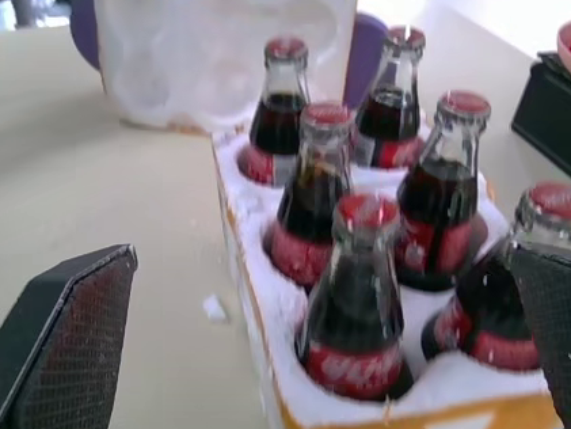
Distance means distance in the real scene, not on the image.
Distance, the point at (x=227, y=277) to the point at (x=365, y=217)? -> 21.9cm
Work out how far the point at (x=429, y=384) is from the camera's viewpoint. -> 26.3cm
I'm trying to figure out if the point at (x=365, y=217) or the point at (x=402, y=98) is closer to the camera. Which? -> the point at (x=365, y=217)
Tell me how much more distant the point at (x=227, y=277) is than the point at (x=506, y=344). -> 15.5cm
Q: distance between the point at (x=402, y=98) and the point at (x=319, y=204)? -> 14.1cm
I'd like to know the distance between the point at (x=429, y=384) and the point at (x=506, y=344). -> 4.3cm
